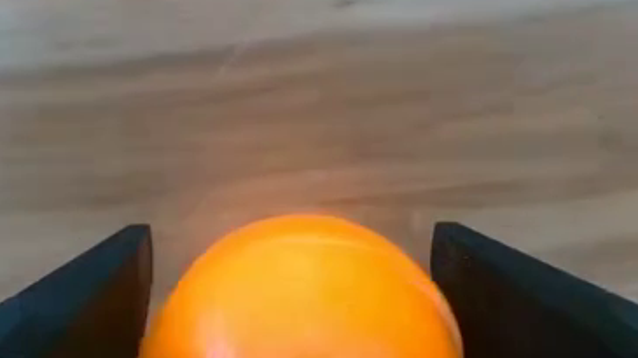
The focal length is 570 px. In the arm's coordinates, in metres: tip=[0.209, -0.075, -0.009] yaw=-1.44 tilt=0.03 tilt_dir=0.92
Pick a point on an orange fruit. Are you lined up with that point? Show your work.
Orange fruit: pixel (299, 343)
Spot straight below the gripper: (299, 248)
Gap right in the image ≈ -0.002 m
Gap up in the image ≈ 0.005 m, ignoring height (the point only appears below the landing spot because of the viewpoint)
Image right, in the arm's axes = (cos(yaw), sin(yaw)) = (cos(-1.44), sin(-1.44)) = (0.130, -0.991)
Image up, in the arm's axes = (-sin(yaw), cos(yaw)) = (0.991, 0.130)
Move = gap right * image right + gap up * image up = -0.002 * (0.130, -0.991) + 0.005 * (0.991, 0.130) = (0.005, 0.003) m
Goal = tip + move = (0.209, -0.075) + (0.005, 0.003) = (0.214, -0.072) m
Distance to move = sqrt(0.005^2 + 0.003^2) = 0.006 m
Lined up (within 0.02 m)? 0.006 < 0.02, so yes
